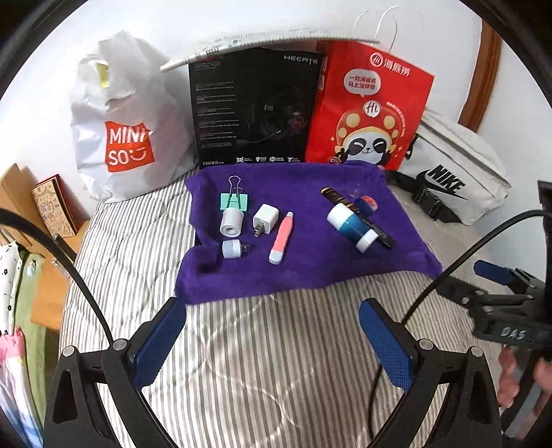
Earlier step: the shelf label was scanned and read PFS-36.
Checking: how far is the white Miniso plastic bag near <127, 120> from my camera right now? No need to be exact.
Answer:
about 8 inches
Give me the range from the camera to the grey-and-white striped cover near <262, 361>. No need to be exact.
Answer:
about 8 inches
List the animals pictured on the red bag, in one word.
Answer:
Panda
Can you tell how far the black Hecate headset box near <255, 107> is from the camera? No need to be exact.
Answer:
about 12 inches
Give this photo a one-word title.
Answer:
Tabletop
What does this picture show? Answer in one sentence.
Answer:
Several small items lie on a cloth spread over a striped surface, with bags and a dark box standing behind it and black gripper jaws reaching in from the front.
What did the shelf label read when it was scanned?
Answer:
PFS-36
